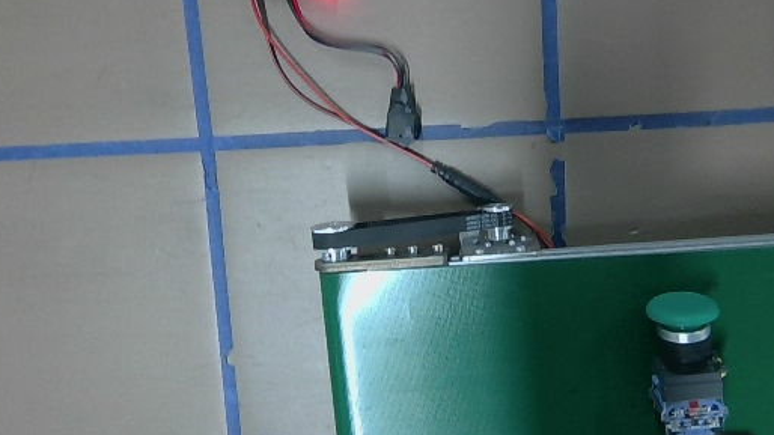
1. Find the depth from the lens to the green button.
396 millimeters.
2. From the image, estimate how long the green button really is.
40 millimeters.
